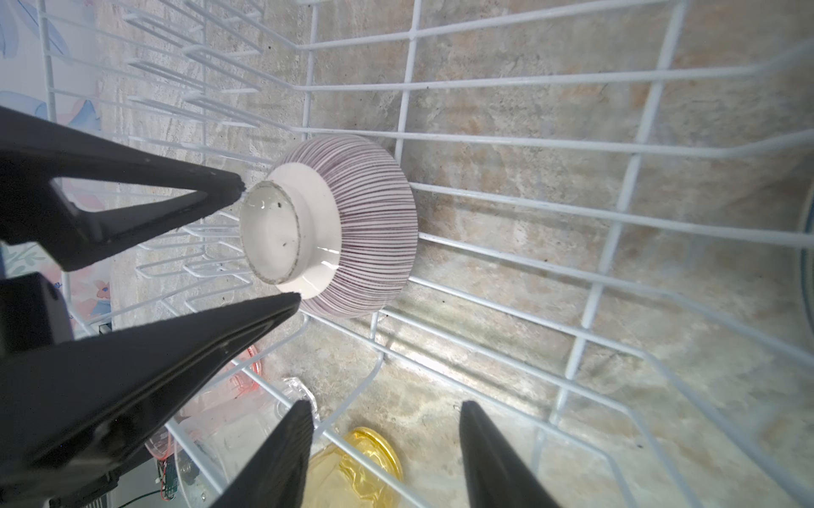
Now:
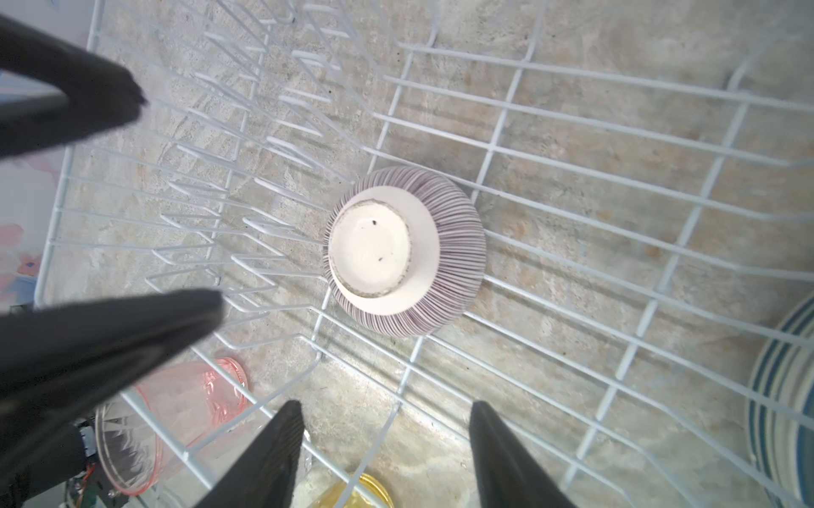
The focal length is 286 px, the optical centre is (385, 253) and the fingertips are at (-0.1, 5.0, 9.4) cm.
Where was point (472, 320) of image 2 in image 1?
[439, 246]
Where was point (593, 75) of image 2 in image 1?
out of view
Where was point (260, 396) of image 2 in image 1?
[270, 368]
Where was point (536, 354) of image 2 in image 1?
[513, 269]
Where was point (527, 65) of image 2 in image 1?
out of view
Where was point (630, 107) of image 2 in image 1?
out of view
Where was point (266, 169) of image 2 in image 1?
[235, 148]
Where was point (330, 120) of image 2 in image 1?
[275, 77]
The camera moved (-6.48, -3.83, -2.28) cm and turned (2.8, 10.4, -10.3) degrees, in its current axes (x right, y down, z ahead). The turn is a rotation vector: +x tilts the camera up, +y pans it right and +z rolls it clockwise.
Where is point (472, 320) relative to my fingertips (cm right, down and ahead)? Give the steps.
In image 1: (439, 246)
Lens distortion: small
With the camera's turn undone = (439, 246) rotated by (-2.8, -10.4, 10.3) degrees = (386, 265)
Shift in x = 386 − 472 = -86 px
Pixels from centre = 386 − 385 = 1 px
Depth = (focal length × move right − pixels from centre × move ahead) ÷ shift = (286 × (-6.48) − 1 × (-2.28)) ÷ (-86) = (-1853.28 − (-2.28)) ÷ (-86) = -1851 ÷ (-86) = 21.5 cm
Right of the camera ≈ 6.5 cm
Down from the camera ≈ 4.7 cm
Offset = (right, down, depth) − fingertips = (6.5, 4.7, 21.5) − (-0.1, 5.0, 9.4) = (6.6, -0.3, 12.1) cm
Between the fingers? no
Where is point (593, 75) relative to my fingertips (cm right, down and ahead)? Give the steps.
In image 1: out of view, so can't triangulate
Estimated depth ≈ 18.0 cm
Right of the camera ≈ 13.2 cm
Down from the camera ≈ -10.6 cm
Offset = (right, down, depth) − fingertips = (13.2, -10.6, 18.0) − (-0.1, 5.0, 9.4) = (13.3, -15.6, 8.6) cm
Between the fingers? no
